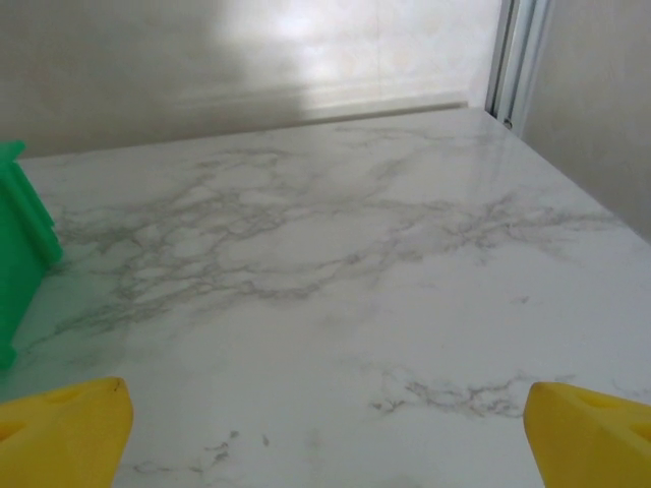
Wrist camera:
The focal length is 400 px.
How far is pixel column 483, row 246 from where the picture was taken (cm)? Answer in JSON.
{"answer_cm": 27.1}
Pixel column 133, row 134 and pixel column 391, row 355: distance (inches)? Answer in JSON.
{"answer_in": 15.8}
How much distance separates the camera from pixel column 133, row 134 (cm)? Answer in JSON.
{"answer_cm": 45.7}
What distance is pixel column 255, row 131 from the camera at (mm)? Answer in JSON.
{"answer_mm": 477}
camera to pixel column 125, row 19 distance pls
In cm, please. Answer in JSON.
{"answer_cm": 38.5}
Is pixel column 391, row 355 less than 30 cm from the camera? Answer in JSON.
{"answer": true}
